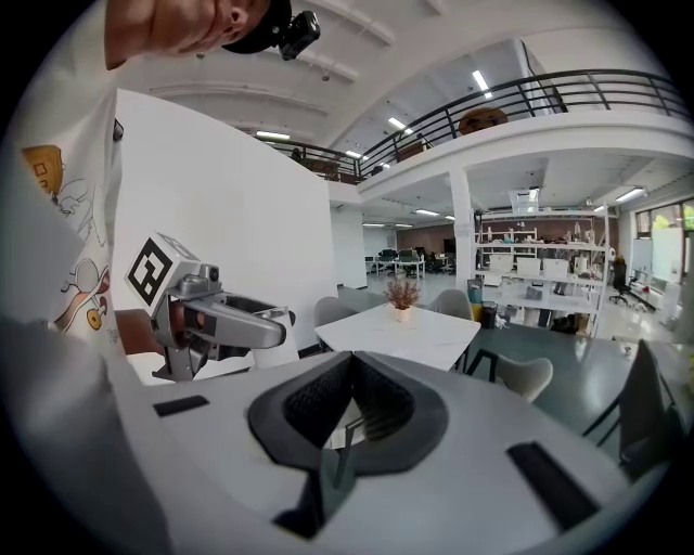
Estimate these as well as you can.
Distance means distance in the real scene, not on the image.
pixel (452, 266) distance from pixel (355, 241)	3.66 m
pixel (460, 241) distance from pixel (290, 247)	2.37 m
pixel (285, 214) distance from pixel (474, 279)	2.66 m
depth to pixel (460, 241)	2.20 m
viewer distance to pixel (360, 213)	5.46 m
pixel (285, 214) depth (from camera)	1.43 m
camera-to-pixel (355, 241) distance	5.41 m
